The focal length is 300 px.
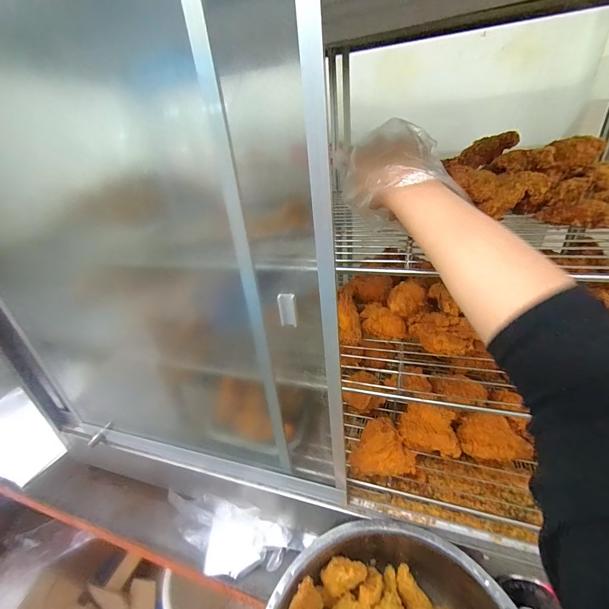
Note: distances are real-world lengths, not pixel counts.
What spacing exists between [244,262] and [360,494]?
0.429 m

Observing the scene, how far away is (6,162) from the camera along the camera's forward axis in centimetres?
63.6

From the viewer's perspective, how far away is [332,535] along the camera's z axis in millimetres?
456

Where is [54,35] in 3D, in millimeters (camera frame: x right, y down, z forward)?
(-447, -481, 544)

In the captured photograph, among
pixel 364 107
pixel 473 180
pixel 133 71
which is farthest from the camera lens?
pixel 364 107

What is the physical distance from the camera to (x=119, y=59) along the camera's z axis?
2.316ft

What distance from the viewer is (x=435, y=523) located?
1.499ft

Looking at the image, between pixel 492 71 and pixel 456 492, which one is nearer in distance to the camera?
pixel 456 492

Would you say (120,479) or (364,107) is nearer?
(120,479)

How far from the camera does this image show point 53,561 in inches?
54.20

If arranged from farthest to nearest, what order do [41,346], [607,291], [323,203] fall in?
[41,346]
[607,291]
[323,203]

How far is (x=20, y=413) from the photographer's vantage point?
39.23 inches

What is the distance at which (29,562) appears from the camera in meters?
1.395

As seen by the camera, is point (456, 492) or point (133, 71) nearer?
point (456, 492)

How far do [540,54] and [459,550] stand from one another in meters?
1.105

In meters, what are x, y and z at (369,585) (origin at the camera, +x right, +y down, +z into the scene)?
(0.094, 0.406, 0.440)

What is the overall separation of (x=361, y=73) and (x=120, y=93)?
25.10 inches

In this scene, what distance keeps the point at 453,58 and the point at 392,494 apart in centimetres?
110.6

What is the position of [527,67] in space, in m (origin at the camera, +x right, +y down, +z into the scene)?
(0.586, -0.622, 0.800)

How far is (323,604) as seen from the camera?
0.450 m

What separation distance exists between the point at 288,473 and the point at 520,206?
1.735 ft

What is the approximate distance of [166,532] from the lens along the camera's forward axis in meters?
0.625

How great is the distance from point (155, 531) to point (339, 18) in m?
0.943
